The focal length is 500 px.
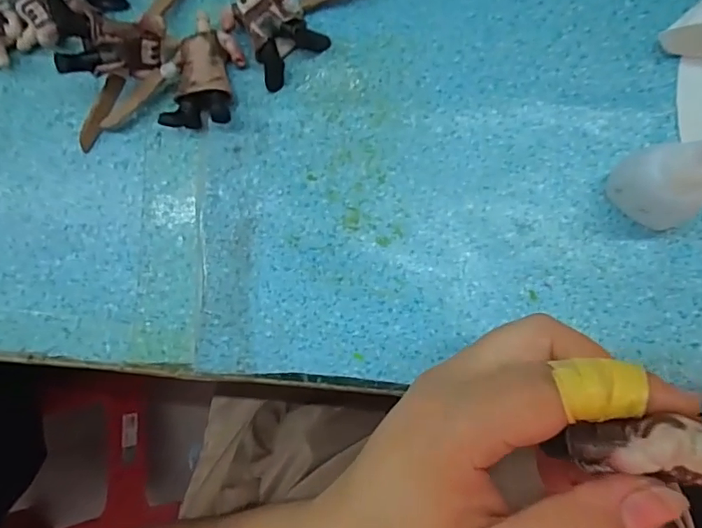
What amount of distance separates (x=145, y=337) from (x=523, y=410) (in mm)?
197

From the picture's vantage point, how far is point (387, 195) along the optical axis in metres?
0.24

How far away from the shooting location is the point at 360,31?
254 millimetres

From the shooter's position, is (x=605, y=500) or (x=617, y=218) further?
(x=617, y=218)

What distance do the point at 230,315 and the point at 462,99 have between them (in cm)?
15.7

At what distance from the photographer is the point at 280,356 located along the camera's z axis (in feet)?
0.82

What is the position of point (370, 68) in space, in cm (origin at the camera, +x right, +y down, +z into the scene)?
(1.1, -10.0, 25.0)

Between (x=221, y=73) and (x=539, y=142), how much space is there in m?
0.16

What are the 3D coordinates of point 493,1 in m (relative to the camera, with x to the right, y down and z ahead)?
(0.072, -0.133, 0.238)

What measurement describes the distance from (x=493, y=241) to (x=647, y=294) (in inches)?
2.82

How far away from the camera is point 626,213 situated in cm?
21.5

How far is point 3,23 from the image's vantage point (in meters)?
0.29

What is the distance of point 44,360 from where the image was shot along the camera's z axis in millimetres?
280

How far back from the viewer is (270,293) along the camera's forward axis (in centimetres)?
25.4

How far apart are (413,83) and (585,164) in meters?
0.09

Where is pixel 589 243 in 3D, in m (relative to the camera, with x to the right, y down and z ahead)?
(0.110, -0.009, 0.218)

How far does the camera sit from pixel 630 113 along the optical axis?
0.22 metres

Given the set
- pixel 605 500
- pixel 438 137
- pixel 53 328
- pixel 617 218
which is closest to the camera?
pixel 605 500

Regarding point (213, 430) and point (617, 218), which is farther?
point (213, 430)

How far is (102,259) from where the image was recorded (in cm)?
27.6

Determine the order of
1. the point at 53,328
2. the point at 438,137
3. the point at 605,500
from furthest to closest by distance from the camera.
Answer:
the point at 53,328
the point at 438,137
the point at 605,500

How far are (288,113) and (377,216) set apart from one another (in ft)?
0.24
